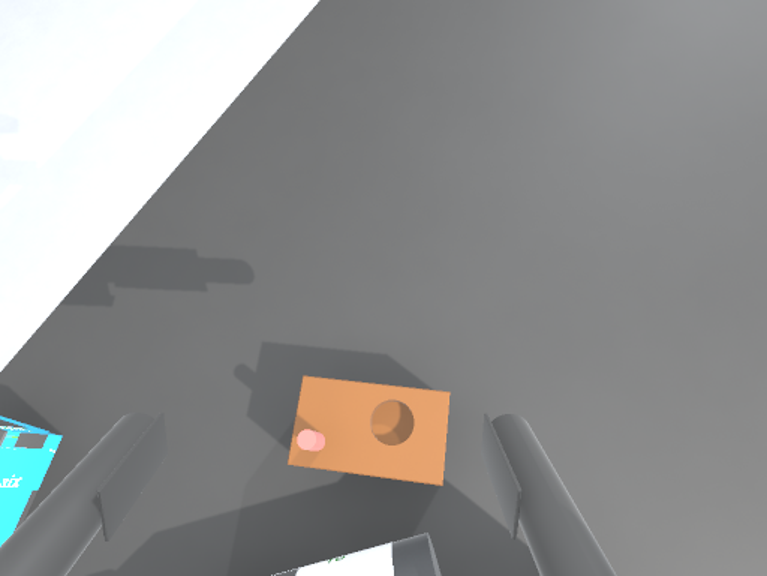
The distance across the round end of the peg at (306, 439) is 0.8 cm.
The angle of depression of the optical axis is 69 degrees.
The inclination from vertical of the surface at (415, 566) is 49 degrees.
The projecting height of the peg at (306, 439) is 1.7 cm.
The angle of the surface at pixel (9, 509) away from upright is 0 degrees.
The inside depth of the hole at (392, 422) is 0.7 cm.
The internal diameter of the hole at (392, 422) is 1.9 cm.
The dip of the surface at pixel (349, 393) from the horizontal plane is 0 degrees.
